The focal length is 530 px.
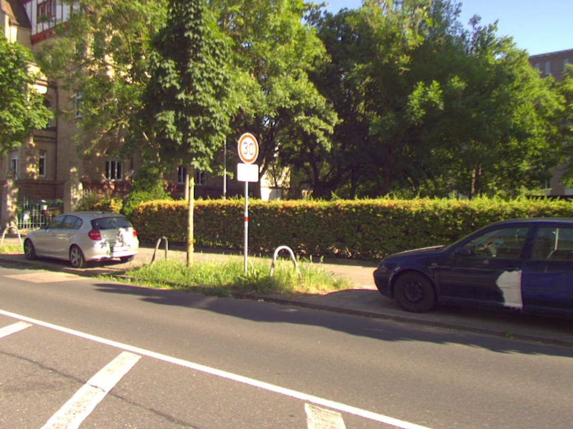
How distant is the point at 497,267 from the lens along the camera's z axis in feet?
24.8

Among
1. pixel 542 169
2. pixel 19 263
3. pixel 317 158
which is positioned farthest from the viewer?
pixel 542 169

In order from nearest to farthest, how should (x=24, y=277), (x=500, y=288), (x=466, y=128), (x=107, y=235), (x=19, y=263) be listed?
(x=500, y=288)
(x=24, y=277)
(x=107, y=235)
(x=19, y=263)
(x=466, y=128)

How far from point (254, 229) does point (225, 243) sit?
1455mm

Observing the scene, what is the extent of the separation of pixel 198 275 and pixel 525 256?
612 centimetres

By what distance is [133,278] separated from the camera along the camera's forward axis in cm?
1157

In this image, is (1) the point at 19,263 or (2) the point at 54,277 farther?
(1) the point at 19,263

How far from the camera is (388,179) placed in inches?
1407

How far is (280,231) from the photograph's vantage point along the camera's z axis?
15358 mm

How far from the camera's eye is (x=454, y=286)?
311 inches

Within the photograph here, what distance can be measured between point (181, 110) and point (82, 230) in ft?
14.2

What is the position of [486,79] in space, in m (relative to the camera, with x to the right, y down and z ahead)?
(9.94, -6.59, 27.52)

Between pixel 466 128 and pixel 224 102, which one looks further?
pixel 466 128

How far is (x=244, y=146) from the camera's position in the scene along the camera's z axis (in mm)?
10536

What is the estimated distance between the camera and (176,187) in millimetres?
36386

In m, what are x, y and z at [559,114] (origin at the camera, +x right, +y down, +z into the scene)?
(25.12, -9.15, 52.09)

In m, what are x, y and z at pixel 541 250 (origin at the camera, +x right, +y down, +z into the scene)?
(3.35, 0.45, 7.46)

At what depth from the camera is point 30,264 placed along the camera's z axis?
14109 millimetres

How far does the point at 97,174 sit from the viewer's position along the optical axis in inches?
1264

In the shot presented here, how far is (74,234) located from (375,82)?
974 inches

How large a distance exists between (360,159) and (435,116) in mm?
5754

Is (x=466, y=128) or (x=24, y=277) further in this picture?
(x=466, y=128)

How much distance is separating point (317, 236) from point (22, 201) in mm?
24167
